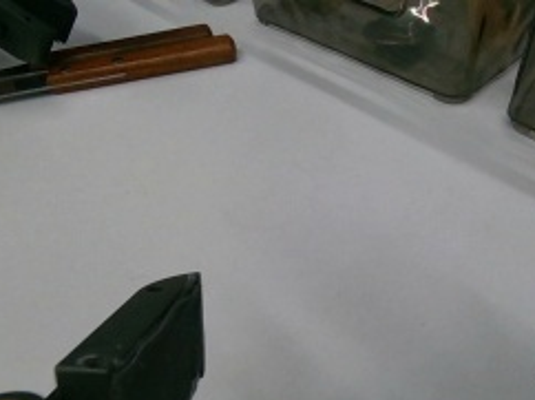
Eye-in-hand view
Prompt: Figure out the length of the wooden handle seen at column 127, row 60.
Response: Around 0.095m, longest side.

